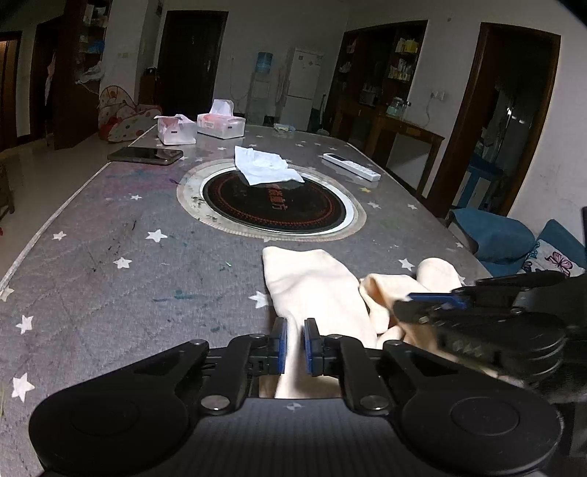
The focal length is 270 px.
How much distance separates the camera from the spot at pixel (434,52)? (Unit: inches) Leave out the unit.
73.1

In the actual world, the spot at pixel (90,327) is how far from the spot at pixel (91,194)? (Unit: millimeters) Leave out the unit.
272

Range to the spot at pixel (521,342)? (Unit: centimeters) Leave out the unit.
9.6

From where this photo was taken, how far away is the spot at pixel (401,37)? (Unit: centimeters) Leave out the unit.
228.7

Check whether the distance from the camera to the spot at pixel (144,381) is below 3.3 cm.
No.

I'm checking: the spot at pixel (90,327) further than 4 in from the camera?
Yes.

